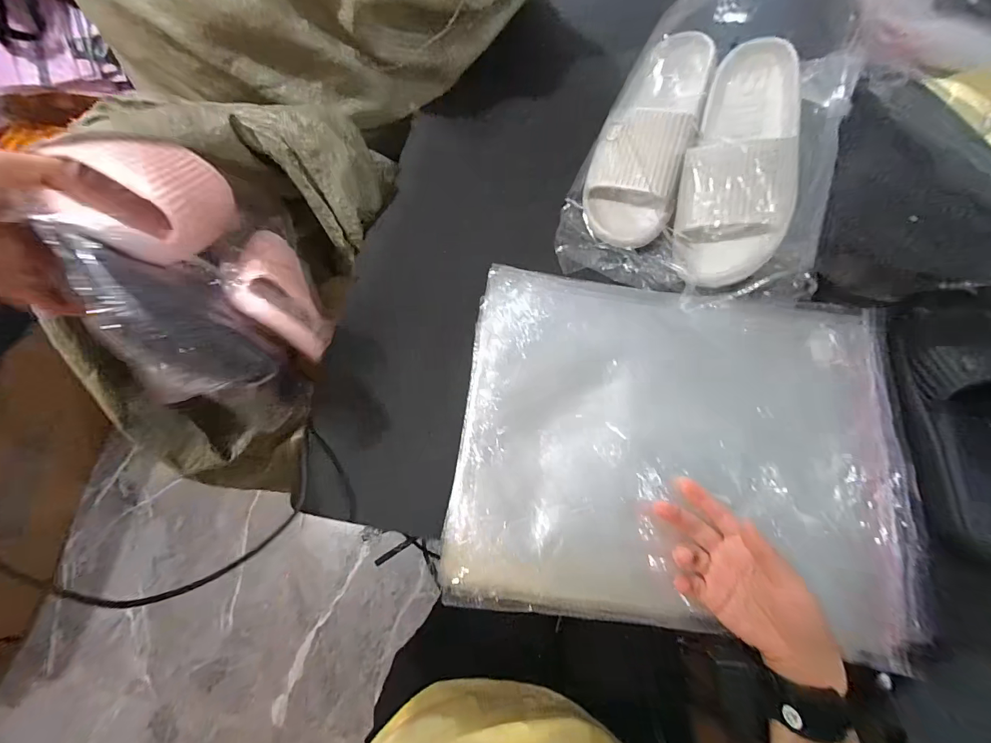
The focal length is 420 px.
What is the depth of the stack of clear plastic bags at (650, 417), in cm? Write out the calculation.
Endpoints: (452, 481), (928, 556)
Physical size ≈ 43.0 cm
Size in pixels = √((928 − 452)² + (556 − 481)²) = 482 px
Depth = focal length × physical size ÷ size in pixels = 420 × 43.0 ÷ 482 = 37.5 cm
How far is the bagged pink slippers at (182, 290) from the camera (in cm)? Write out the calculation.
Endpoints: (103, 139), (244, 388)
Physical size ≈ 23.7 cm
Size in pixels = √((244 − 103)² + (388 − 139)²) = 286 px
Depth = focal length × physical size ÷ size in pixels = 420 × 23.7 ÷ 286 = 34.8 cm
